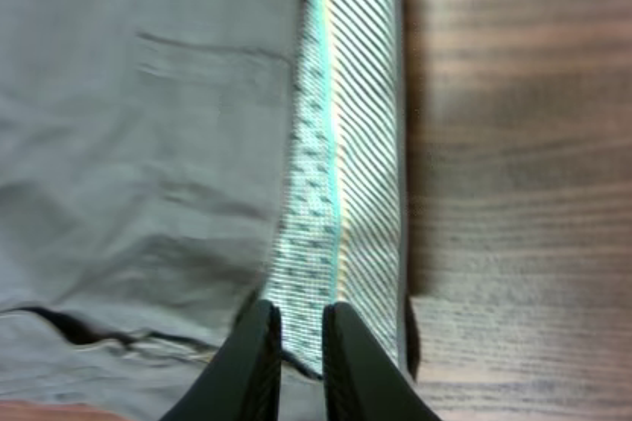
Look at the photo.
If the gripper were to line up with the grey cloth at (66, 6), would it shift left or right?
left
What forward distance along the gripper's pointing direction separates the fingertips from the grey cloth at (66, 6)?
0.14 metres
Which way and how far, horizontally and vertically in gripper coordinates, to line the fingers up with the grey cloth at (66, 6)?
left 0.10 metres, then up 0.04 metres
